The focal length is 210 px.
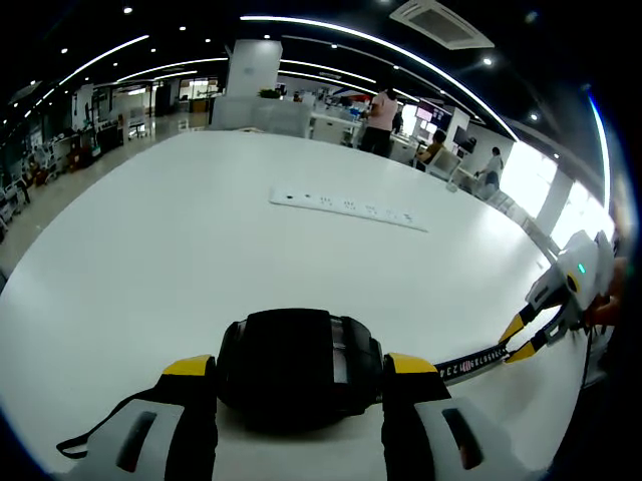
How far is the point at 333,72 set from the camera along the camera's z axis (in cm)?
403.3

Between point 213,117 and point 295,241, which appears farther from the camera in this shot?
point 213,117

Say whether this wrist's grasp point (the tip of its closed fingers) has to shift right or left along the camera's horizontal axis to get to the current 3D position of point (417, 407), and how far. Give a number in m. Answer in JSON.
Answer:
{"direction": "right", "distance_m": 0.035}

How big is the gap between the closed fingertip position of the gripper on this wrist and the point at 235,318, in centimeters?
7.8

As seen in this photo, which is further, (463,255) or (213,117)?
(213,117)

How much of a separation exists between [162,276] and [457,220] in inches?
24.16

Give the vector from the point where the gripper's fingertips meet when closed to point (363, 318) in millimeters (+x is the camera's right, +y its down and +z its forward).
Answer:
(48, 1, 72)

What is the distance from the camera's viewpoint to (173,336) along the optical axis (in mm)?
134

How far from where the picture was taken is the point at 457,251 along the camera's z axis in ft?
1.088

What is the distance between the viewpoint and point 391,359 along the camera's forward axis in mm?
90

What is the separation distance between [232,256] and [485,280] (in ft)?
1.347

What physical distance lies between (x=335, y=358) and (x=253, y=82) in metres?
4.725

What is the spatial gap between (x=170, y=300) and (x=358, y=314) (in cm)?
17.2

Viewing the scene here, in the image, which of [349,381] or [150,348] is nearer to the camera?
[349,381]

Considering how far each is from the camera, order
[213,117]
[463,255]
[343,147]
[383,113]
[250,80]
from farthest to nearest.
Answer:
1. [250,80]
2. [383,113]
3. [213,117]
4. [343,147]
5. [463,255]

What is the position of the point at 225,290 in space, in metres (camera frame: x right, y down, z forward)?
(-0.074, 0.032, 0.178)

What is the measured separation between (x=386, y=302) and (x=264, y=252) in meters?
0.139

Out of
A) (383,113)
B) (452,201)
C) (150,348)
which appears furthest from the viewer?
(383,113)

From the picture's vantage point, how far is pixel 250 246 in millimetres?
225

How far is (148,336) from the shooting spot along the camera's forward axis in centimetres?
12.6

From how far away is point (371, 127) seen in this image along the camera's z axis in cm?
235.8

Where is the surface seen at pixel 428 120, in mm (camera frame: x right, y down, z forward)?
(2232, -2474, 2899)

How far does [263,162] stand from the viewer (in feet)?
1.340

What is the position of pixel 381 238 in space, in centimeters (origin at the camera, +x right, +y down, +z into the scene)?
(10.5, -2.2, 29.1)

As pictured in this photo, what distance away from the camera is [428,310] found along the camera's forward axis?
21.1 centimetres

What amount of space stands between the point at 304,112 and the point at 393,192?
2.167 feet

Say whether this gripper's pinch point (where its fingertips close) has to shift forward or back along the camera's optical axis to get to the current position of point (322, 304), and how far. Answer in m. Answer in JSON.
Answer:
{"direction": "forward", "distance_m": 0.075}
